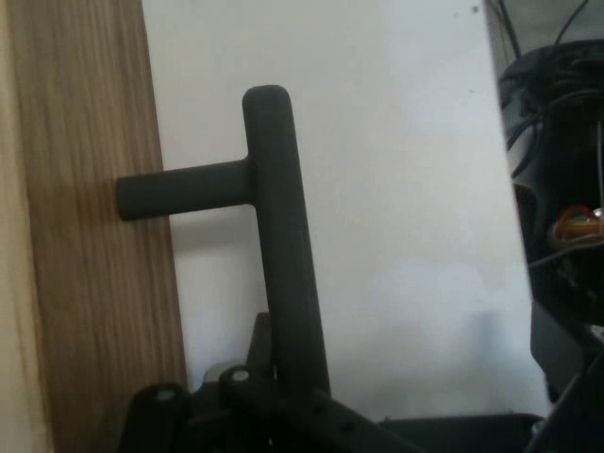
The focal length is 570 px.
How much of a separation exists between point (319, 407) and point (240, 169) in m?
0.078

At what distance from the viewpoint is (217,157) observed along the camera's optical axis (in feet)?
0.786

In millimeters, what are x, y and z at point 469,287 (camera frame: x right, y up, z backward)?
(67, -25, -231)

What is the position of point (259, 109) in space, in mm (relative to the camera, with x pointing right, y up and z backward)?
(-12, 32, -159)

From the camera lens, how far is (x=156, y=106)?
24.3 cm

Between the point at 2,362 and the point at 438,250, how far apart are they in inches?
6.59

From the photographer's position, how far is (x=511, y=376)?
0.227 metres

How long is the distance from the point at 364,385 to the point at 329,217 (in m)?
0.069

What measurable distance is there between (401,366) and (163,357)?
94 millimetres

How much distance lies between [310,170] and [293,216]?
85 mm

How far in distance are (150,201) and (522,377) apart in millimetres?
159

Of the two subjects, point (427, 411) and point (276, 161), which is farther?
point (427, 411)

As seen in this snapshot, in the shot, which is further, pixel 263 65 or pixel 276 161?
pixel 263 65

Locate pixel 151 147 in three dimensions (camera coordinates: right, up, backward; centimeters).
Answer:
(-5.8, 3.0, -22.0)

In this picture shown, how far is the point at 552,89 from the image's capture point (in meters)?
0.596

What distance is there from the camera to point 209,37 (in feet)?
0.802

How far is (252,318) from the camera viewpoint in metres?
0.233

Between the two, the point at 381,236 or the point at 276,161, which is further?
the point at 381,236

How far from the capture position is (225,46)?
244 mm

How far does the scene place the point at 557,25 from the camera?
80.5 cm

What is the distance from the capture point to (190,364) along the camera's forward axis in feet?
0.761
